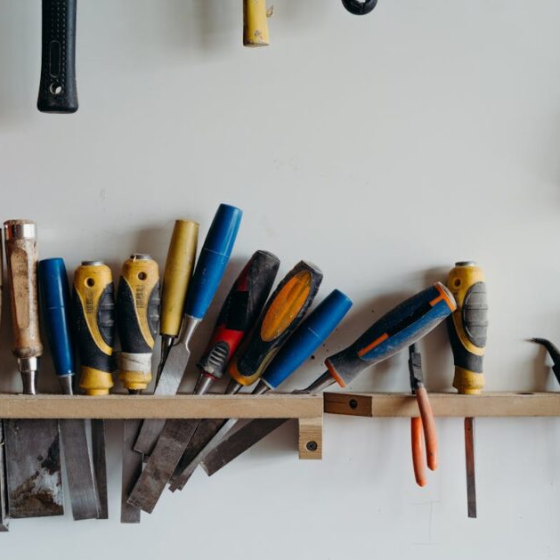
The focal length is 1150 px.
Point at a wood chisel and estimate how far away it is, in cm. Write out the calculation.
Pixel: (180, 361)
Opposite edges: (144, 507), (226, 204)
Apparent size = √((226 − 144)² + (507 − 204)²) = 314 px
Actual size ≈ 27.5 cm
Distance = focal length × actual size ÷ apparent size = 1150 × 27.5 ÷ 314 = 100.7 cm
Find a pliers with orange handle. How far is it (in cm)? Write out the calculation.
Pixel: (422, 422)
Opposite edges: (415, 344), (424, 486)
Apparent size = √((424 − 415)² + (486 − 344)²) = 142 px
Actual size ≈ 12.3 cm
Distance = focal length × actual size ÷ apparent size = 1150 × 12.3 ÷ 142 = 99.6 cm
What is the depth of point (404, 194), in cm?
105.4
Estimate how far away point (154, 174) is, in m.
1.034
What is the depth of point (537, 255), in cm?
106.7
